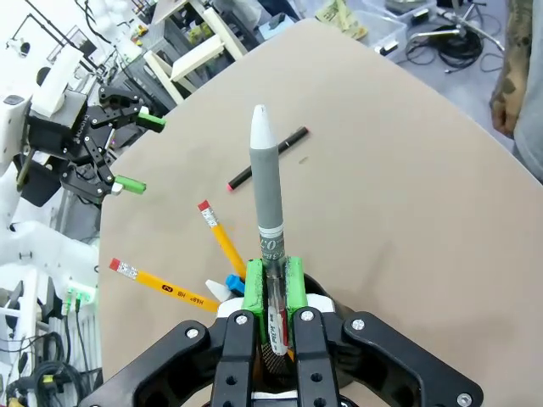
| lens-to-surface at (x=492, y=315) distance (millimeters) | 192 |
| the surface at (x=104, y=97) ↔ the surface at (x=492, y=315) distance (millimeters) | 472 |
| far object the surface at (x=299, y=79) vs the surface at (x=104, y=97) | surface at (x=299, y=79) |
